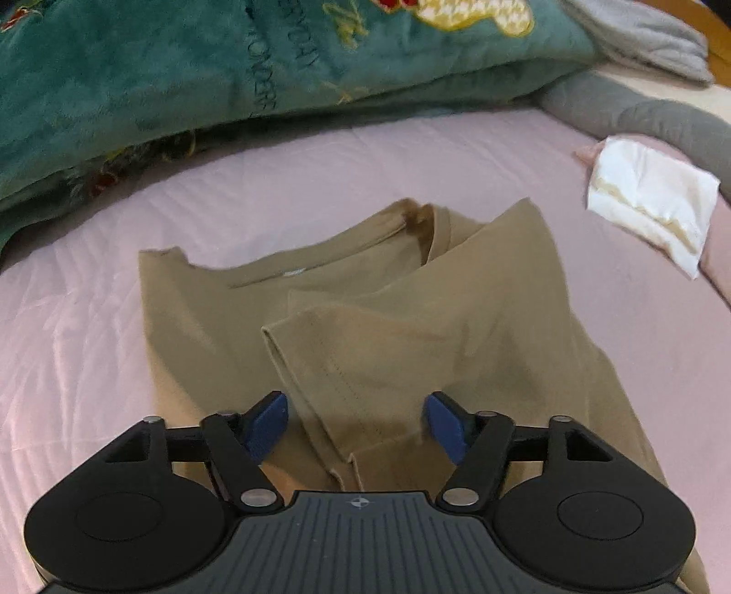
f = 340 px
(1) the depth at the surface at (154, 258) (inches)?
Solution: I'd estimate 7.2 inches.
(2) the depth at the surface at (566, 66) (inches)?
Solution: I'd estimate 16.3 inches.
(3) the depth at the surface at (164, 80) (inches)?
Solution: I'd estimate 8.0 inches.
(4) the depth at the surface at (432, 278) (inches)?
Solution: I'd estimate 7.0 inches.
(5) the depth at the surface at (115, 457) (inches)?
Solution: I'd estimate 2.7 inches.
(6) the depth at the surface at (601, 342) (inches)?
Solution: I'd estimate 7.3 inches.
